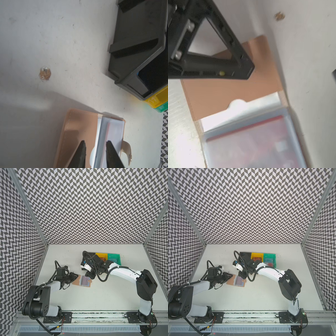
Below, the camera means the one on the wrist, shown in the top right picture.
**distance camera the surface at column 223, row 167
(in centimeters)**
19.8 centimeters

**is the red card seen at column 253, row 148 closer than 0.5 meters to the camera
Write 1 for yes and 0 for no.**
1

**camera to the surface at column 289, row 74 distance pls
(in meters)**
0.217 meters

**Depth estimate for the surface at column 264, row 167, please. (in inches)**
7.8 inches

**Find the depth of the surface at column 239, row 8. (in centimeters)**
23.7 centimeters

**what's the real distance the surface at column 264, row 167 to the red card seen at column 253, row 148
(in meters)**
0.020 meters

